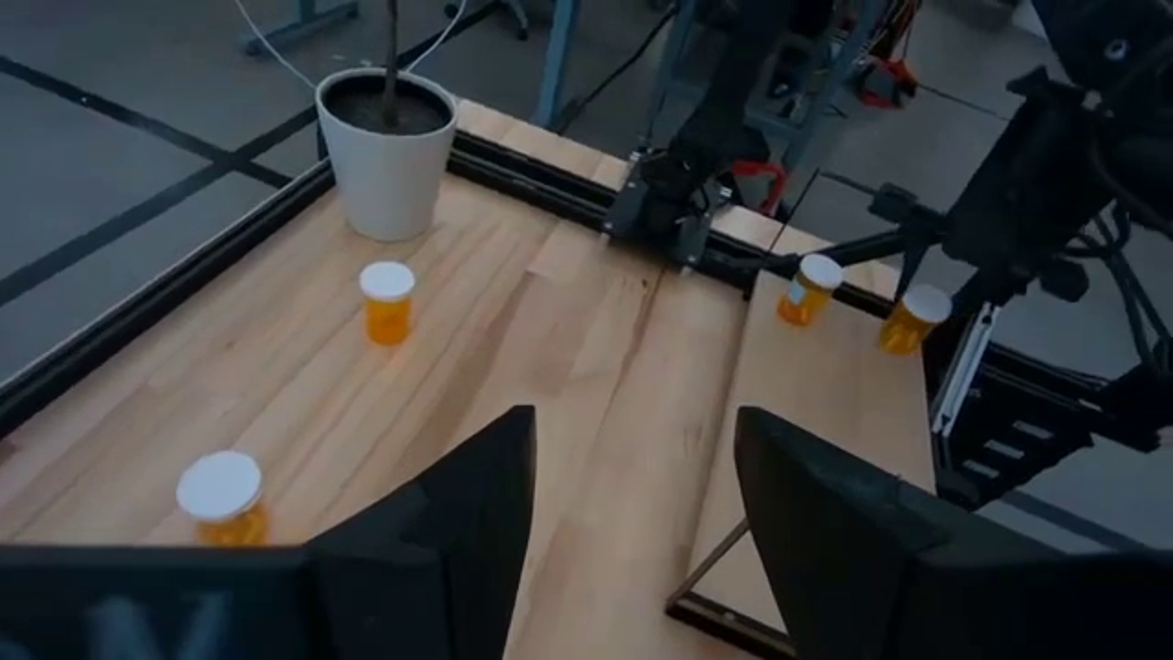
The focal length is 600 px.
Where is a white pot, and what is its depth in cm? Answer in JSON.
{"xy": [389, 165], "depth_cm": 56.7}
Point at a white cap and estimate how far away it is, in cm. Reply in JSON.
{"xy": [217, 494], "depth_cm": 36.2}
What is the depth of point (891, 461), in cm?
54.5
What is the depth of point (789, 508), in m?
0.085
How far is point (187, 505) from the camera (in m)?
0.354
